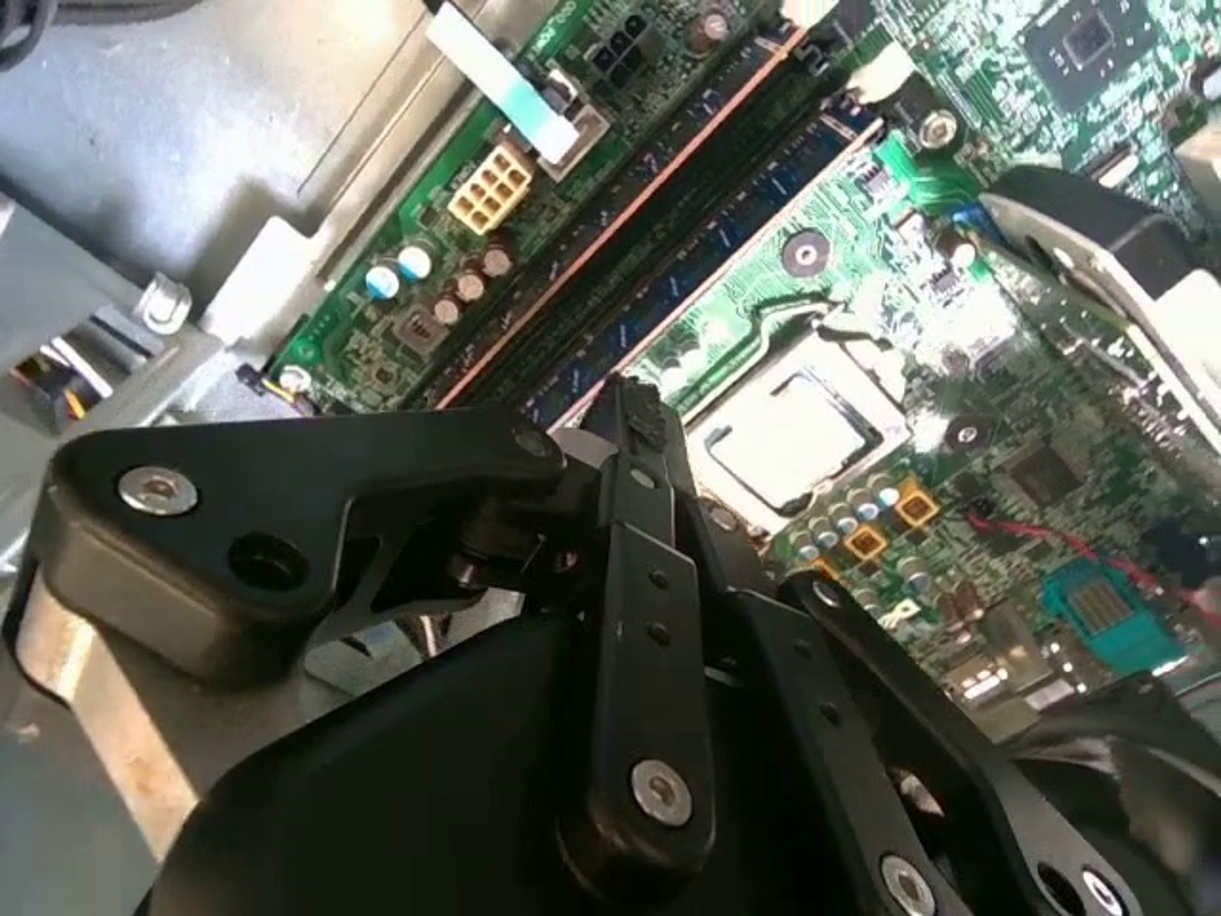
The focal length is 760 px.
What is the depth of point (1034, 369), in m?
0.205
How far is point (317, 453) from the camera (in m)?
0.085
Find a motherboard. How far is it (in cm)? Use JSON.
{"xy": [930, 411], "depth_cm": 21.2}
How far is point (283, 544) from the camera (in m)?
0.071
